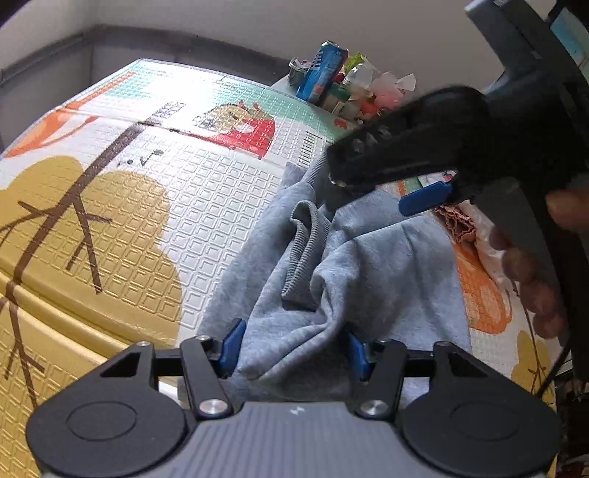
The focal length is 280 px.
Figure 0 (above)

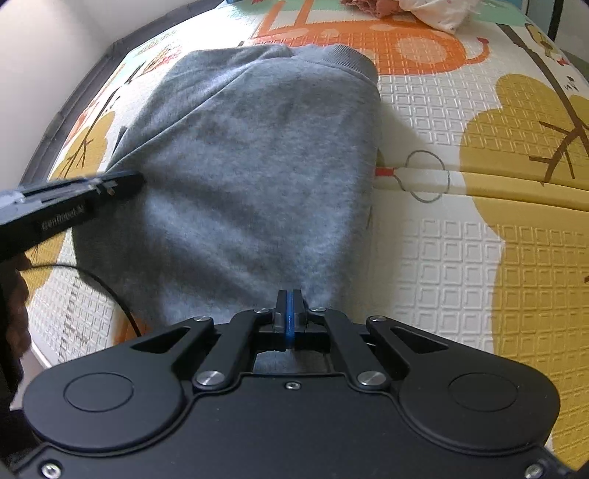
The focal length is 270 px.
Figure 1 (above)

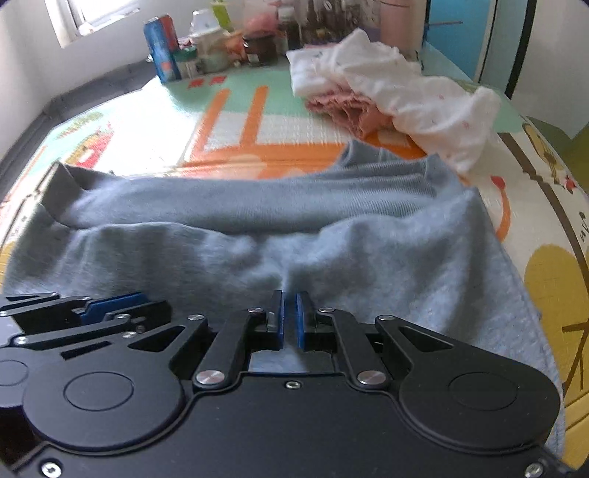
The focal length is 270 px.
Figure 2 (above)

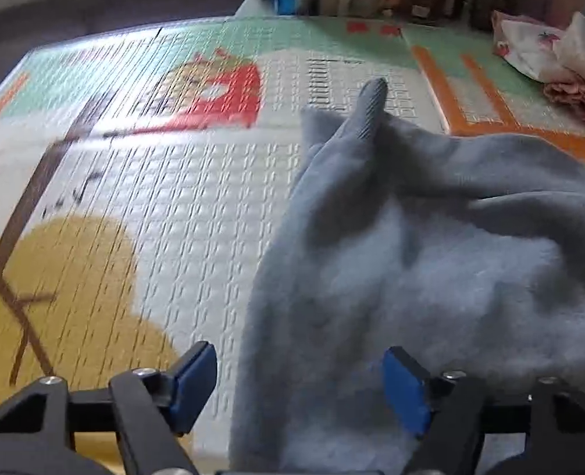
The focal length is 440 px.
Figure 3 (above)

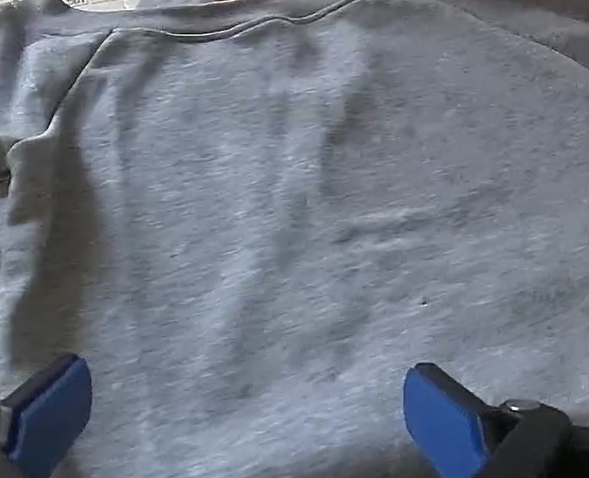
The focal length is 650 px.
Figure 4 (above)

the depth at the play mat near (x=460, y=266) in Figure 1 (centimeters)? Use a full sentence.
The play mat near (x=460, y=266) in Figure 1 has a depth from the camera of 18.0 cm.
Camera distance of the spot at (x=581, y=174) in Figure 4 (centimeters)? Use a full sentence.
In camera coordinates, the spot at (x=581, y=174) in Figure 4 has a depth of 41.9 cm.
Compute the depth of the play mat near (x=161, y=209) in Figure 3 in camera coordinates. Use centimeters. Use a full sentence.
The estimated depth of the play mat near (x=161, y=209) in Figure 3 from the camera is 31.8 cm.
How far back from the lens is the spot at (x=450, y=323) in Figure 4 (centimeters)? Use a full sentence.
The spot at (x=450, y=323) in Figure 4 sits 33.2 cm from the camera.
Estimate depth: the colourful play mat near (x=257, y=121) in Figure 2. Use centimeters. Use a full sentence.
The z-distance from the camera to the colourful play mat near (x=257, y=121) in Figure 2 is 34.8 cm.
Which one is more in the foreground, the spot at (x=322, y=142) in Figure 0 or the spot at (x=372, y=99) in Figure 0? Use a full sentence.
Comparing how far the spot at (x=322, y=142) in Figure 0 and the spot at (x=372, y=99) in Figure 0 are from the camera, the nearer is the spot at (x=322, y=142) in Figure 0.
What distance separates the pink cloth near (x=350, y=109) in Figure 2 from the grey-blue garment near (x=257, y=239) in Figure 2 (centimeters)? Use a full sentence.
The vector from the pink cloth near (x=350, y=109) in Figure 2 to the grey-blue garment near (x=257, y=239) in Figure 2 has a length of 21.5 cm.
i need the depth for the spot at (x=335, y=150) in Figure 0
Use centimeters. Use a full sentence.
Along the camera's viewing axis, the spot at (x=335, y=150) in Figure 0 is 13.6 cm out.
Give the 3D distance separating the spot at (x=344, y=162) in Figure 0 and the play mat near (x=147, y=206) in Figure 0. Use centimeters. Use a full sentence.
The distance of the spot at (x=344, y=162) in Figure 0 from the play mat near (x=147, y=206) in Figure 0 is about 21.2 cm.
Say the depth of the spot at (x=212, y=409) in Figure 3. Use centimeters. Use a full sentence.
From where the picture was taken, the spot at (x=212, y=409) in Figure 3 is about 21.5 cm away.
